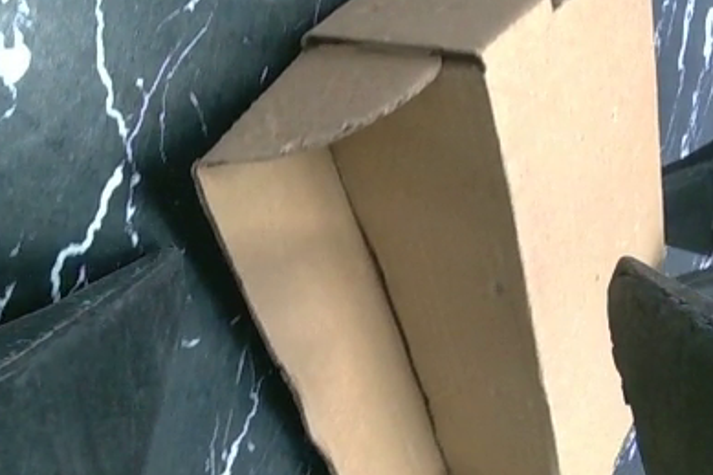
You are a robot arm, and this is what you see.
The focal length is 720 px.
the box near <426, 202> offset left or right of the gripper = 0.3 in right
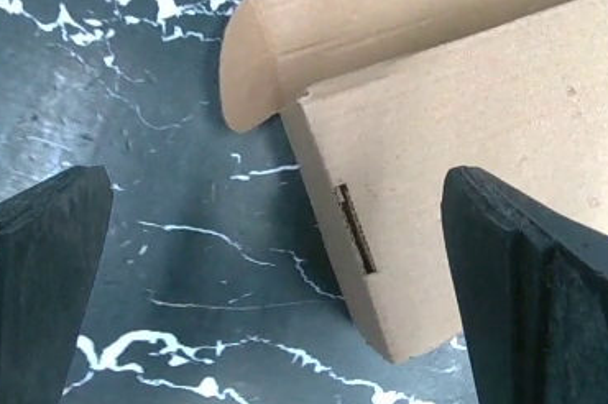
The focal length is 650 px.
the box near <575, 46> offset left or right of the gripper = 4.0 in right
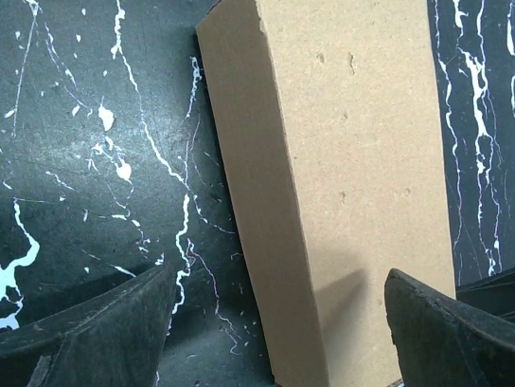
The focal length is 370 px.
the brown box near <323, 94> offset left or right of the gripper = 0.7 in right
